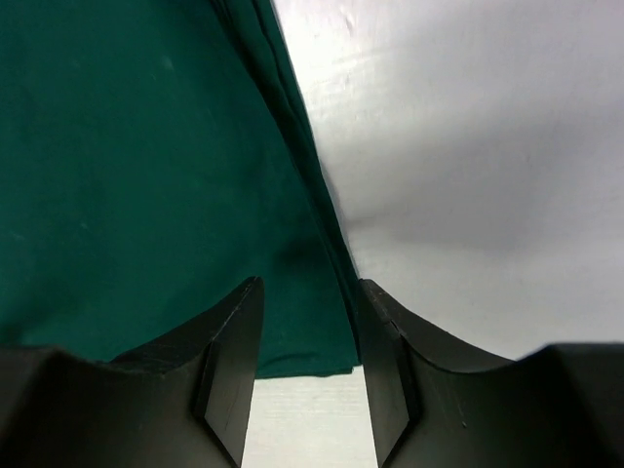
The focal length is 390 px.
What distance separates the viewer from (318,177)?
0.160 metres

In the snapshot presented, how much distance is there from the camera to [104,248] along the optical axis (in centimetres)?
20.3

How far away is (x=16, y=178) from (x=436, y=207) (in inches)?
8.33

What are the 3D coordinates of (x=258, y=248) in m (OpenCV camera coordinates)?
(-0.024, 0.007, 0.180)

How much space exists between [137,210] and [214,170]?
1.97 inches

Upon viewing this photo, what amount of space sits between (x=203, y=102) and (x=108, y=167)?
6.4 centimetres

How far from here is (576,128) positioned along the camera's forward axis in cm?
13.6

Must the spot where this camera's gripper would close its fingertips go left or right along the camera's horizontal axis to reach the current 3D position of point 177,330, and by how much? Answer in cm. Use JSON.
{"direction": "left", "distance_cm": 2.9}

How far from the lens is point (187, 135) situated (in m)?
0.164

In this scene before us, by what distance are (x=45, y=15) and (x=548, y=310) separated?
24.3 cm

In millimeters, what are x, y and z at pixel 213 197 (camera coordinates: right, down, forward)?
(-44, -16, 176)

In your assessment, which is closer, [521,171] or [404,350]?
[404,350]

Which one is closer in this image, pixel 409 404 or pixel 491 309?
pixel 409 404

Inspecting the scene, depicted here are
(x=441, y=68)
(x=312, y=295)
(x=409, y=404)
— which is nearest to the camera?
(x=409, y=404)

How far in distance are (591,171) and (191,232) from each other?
0.555ft

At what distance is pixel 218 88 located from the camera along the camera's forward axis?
0.151 meters

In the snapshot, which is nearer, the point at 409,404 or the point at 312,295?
the point at 409,404

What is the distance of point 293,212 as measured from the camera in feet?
0.552

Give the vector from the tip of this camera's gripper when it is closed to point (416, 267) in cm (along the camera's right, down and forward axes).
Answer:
(5.0, -0.3, 2.0)

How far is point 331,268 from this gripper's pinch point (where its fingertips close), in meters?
0.029

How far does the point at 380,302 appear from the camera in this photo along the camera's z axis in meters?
0.112

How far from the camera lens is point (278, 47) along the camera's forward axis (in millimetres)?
142

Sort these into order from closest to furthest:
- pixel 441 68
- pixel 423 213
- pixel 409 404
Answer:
pixel 409 404 → pixel 441 68 → pixel 423 213

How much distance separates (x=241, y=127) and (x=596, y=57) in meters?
0.128

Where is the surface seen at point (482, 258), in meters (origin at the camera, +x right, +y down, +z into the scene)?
(0.073, 0.011, 0.162)

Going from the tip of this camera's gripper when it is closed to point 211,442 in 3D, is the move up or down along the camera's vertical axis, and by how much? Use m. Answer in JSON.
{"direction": "down", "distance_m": 0.022}

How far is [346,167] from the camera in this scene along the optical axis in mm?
159
